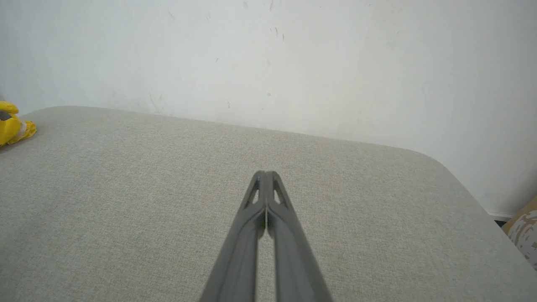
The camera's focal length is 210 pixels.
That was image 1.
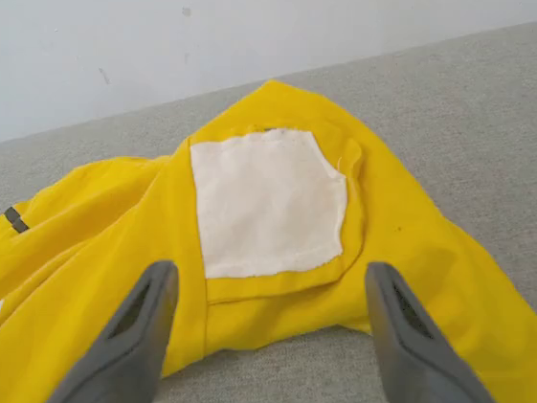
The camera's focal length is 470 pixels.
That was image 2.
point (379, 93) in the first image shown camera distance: 55.7 cm
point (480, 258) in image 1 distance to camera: 26.0 cm
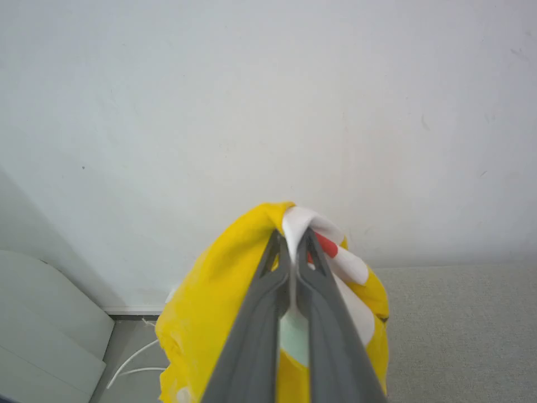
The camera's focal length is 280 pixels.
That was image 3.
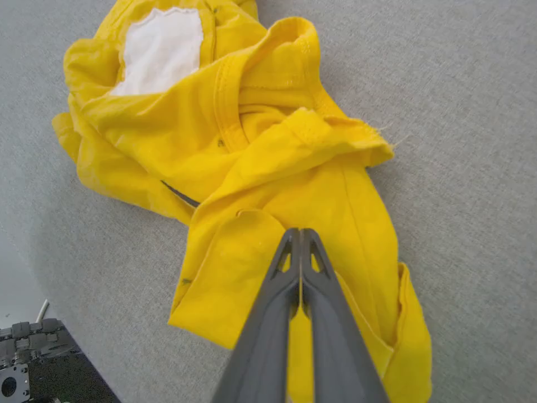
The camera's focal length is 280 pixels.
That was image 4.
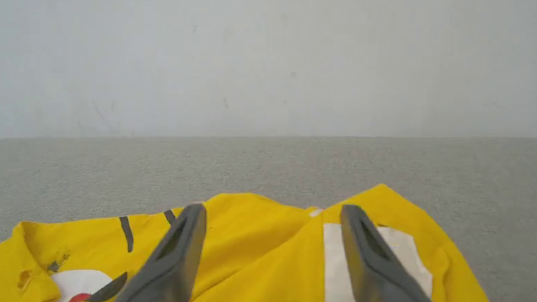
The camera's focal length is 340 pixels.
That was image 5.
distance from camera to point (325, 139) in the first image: 48.9 cm
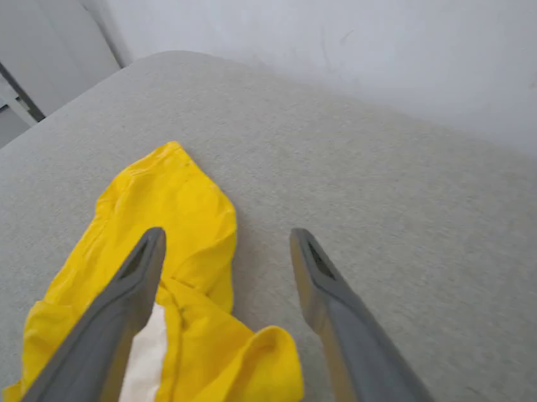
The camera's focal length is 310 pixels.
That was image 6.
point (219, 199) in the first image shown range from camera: 29.0 cm
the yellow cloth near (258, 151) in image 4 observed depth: 11.8 cm
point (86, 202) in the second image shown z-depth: 21.9 cm
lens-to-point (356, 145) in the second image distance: 18.8 cm
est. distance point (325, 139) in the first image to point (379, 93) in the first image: 22.1 cm
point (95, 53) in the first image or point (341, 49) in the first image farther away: Point (95, 53) in the first image
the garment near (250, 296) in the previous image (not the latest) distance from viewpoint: 18.9 cm
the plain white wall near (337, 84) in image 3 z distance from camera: 40.5 cm
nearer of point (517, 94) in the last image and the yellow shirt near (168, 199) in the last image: The yellow shirt near (168, 199) in the last image
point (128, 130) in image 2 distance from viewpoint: 39.1 cm
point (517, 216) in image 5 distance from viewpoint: 28.0 cm
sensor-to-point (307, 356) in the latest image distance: 17.7 cm
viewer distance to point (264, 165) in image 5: 38.6 cm
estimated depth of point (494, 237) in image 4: 12.6 cm
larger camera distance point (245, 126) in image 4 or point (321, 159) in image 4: Point (245, 126) in image 4
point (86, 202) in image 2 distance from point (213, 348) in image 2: 9.5 cm
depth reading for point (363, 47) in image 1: 50.5 cm
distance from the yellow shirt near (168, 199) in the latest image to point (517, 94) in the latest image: 39.0 cm
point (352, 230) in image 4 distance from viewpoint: 11.3 cm
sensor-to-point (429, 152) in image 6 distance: 27.9 cm
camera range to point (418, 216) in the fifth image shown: 20.0 cm
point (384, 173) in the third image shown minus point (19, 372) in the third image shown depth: -15.9 cm
